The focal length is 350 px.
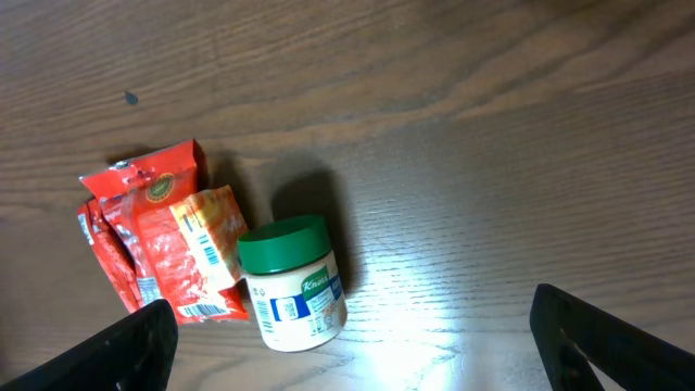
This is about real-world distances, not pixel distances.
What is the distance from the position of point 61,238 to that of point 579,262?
1.587 feet

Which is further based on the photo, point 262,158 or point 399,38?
point 262,158

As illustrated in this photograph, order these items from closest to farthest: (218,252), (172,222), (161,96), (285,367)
(218,252) < (172,222) < (161,96) < (285,367)

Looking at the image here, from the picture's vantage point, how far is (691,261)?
8.77 inches

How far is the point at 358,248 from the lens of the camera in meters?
0.283

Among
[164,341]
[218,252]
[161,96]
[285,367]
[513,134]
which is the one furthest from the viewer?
[285,367]

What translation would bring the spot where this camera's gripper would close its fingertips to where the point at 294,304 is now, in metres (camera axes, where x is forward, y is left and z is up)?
(0.139, 0.033, -0.039)

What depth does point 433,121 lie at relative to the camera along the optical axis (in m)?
0.248

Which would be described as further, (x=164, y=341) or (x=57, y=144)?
(x=57, y=144)

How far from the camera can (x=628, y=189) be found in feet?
0.736

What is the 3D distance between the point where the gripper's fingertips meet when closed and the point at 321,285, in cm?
15.0

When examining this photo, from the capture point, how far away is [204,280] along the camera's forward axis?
28.0 cm

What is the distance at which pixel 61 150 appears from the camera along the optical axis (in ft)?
1.143

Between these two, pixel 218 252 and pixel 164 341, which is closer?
pixel 164 341

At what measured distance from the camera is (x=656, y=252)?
22.7 cm

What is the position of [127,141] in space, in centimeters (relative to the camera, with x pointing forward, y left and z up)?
(32.4, 20.1, 4.8)

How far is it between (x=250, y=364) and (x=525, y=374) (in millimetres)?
241

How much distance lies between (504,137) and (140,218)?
286mm

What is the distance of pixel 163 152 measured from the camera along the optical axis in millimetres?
303

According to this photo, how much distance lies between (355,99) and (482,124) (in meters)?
0.091

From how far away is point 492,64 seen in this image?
0.758 feet

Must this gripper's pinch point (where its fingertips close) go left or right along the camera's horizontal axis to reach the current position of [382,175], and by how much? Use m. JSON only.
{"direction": "right", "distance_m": 0.029}

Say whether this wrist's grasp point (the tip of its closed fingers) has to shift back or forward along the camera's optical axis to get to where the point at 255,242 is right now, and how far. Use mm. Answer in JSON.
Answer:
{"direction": "forward", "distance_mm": 139}

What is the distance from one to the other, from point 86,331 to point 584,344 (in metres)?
0.484

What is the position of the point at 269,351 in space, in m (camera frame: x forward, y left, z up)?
(0.329, 0.070, -0.147)

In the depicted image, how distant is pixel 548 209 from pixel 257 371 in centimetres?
29.2

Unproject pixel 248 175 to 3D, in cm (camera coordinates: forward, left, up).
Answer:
(29.7, 8.1, 1.6)
